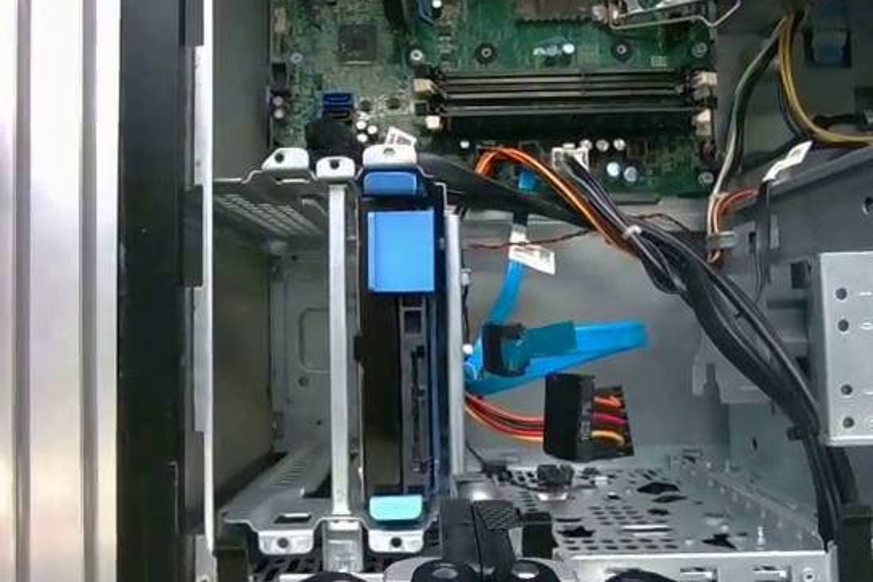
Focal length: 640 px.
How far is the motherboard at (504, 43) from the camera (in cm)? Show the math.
Actual span ≈ 24.3 cm
Opposite edges: (274, 43), (711, 43)
Apparent span = 711 - 274 = 437 px
Depth = focal length × actual span / apparent span = 640 × 24.3 / 437 = 35.6 cm
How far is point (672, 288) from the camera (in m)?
0.290
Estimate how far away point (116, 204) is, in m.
0.193
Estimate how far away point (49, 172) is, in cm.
37.4
